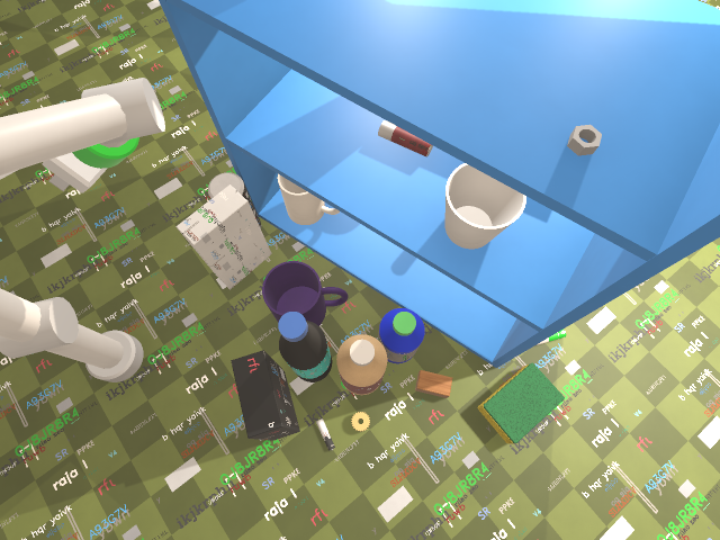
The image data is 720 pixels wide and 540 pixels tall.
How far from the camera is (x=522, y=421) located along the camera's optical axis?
635mm

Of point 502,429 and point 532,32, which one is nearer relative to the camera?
point 532,32

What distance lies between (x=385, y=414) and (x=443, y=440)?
92mm

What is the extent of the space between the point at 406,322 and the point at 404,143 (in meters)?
0.229

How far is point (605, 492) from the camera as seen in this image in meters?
0.636

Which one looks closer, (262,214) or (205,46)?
(205,46)

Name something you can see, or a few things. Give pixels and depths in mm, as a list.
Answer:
- block (433, 384): 663 mm
- nut (587, 135): 338 mm
- box (226, 236): 626 mm

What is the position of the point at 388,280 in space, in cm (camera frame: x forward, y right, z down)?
(73.9, 4.7, 1.7)

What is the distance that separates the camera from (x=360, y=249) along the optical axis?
0.760 meters

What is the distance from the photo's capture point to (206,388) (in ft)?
2.256

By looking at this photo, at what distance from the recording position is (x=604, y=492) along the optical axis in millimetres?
636

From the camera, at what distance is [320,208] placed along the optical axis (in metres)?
0.752

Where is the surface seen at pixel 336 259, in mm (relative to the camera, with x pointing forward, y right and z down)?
(753, -38, -18)

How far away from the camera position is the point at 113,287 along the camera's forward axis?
0.747m

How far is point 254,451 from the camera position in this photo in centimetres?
65.5

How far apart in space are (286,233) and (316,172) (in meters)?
0.228

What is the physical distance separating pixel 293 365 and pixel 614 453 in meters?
0.483

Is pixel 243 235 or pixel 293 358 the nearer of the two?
pixel 293 358
